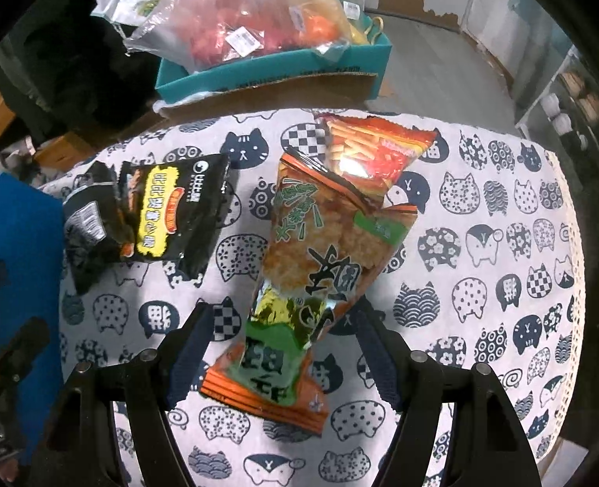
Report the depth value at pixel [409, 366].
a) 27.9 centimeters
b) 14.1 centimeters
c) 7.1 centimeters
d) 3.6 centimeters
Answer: c) 7.1 centimeters
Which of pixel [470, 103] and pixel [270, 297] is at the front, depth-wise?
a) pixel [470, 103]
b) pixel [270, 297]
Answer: b) pixel [270, 297]
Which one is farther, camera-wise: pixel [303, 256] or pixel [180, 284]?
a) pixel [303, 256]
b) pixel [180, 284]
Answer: b) pixel [180, 284]
